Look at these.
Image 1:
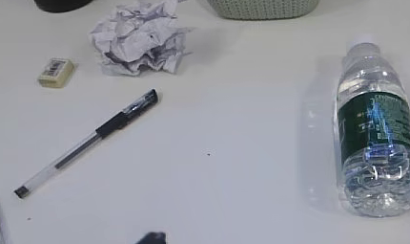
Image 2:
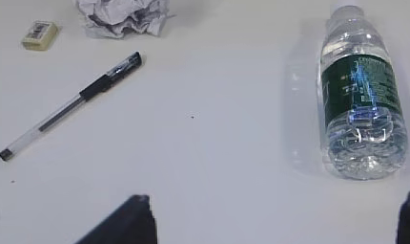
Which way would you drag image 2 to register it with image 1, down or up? Down.
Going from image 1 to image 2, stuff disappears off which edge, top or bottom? Top.
